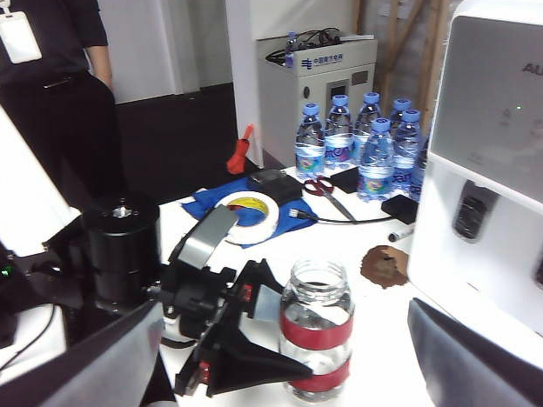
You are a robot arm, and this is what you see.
In this image, the depth of the surface at (284, 14) is roughly 2.3 m.
Looking at the surface at (472, 276) and the surface at (318, 93), the one further back is the surface at (318, 93).
The surface at (290, 63) lies at a distance from the surface at (472, 276) of about 1.7 m.
